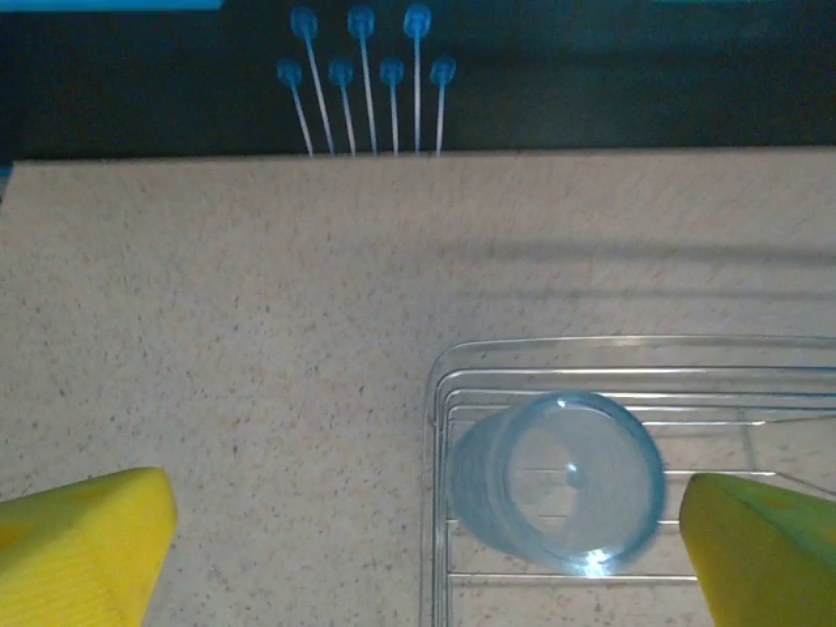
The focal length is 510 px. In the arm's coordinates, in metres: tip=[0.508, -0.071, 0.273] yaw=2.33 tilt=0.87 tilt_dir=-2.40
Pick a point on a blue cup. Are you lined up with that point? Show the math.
Blue cup: at (562, 481)
Where the gripper would land, going straight down: (415, 519)
Gap right in the image ≈ 0.052 m
Gap up in the image ≈ 0.011 m
Image right, in the arm's axes = (cos(yaw), sin(yaw)) = (cos(2.33), sin(2.33)) = (-0.688, 0.725)
Image up, in the arm's axes = (-sin(yaw), cos(yaw)) = (-0.725, -0.688)
Move = gap right · image right + gap up · image up = 0.052 · (-0.688, 0.725) + 0.011 · (-0.725, -0.688) = (-0.044, 0.030) m
New position = tip + move = (0.508, -0.071) + (-0.044, 0.030) = (0.464, -0.041) m
Distance to move = √((-0.044)² + 0.030²) = 0.053 m
Lined up (within 0.02 m)? 0.053 ≥ 0.02, so no
